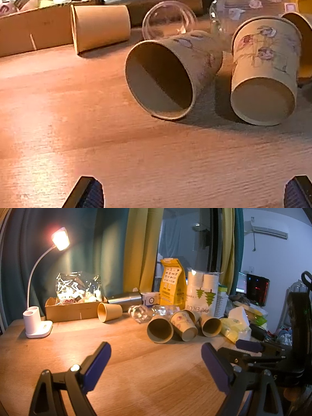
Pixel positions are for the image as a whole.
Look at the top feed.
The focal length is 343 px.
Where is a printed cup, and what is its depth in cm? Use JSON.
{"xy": [265, 75], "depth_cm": 26.3}
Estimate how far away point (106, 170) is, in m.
0.26
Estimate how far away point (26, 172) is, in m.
0.26
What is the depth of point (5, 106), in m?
0.36
